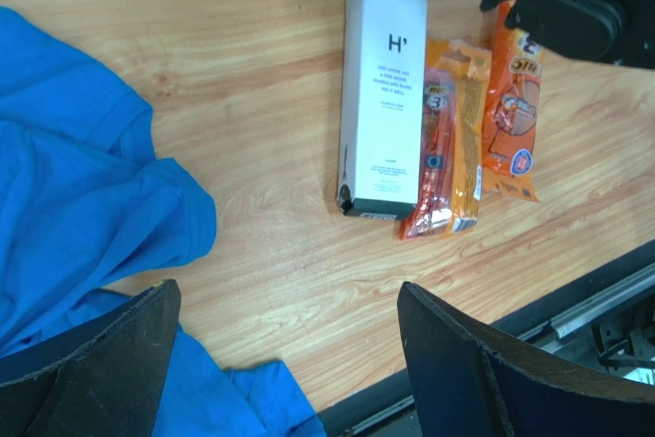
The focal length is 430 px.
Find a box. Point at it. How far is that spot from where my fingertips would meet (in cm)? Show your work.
Where the fingertips would meet: pixel (288, 293), depth: about 14.9 cm
Box: pixel (386, 16), depth: about 32.4 cm
Forward = object depth - fingertip depth = 32.4 - 14.9 = 17.5 cm
Right of the fingertips: about 7.3 cm
Down from the fingertips: about -18.6 cm
Distance = sqrt(forward^2 + right^2 + down^2) = sqrt(17.5^2 + 7.3^2 + (-18.6)^2) = 26.6 cm
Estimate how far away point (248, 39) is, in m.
0.323
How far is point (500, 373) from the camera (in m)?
0.080
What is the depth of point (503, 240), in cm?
41.0
